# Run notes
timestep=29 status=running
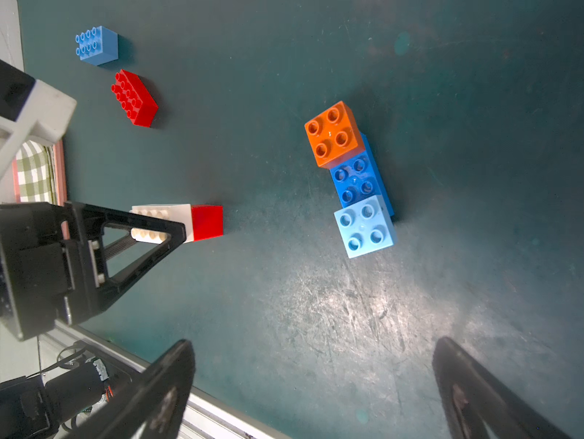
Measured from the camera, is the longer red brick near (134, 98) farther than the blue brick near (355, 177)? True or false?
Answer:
True.
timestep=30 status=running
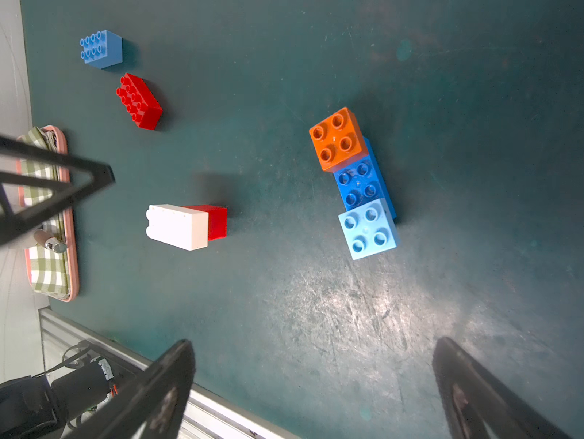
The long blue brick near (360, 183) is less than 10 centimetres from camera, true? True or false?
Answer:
False.
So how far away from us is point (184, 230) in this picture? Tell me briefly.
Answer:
Point (184, 230) sits about 23.4 centimetres away.
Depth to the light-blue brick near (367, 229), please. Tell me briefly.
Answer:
Depth: 16.7 centimetres.
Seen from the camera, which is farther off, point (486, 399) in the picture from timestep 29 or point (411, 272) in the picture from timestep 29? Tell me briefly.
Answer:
Point (411, 272) in the picture from timestep 29 is deeper.
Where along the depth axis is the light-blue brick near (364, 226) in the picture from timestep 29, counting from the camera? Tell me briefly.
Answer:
Somewhere near 16.2 centimetres.
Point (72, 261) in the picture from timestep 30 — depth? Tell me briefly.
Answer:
Roughly 47.4 centimetres from the viewpoint.
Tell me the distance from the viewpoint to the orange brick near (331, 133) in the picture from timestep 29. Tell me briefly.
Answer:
Looks like 16.9 centimetres.
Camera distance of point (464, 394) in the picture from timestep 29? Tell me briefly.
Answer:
7.4 centimetres.
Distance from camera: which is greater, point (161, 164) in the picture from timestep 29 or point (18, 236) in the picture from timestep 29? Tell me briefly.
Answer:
Probably point (161, 164) in the picture from timestep 29.
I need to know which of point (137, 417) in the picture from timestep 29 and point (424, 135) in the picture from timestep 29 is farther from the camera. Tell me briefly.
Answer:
My answer is point (424, 135) in the picture from timestep 29.
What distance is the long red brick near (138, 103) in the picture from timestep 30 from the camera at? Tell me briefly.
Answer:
Around 32.1 centimetres.
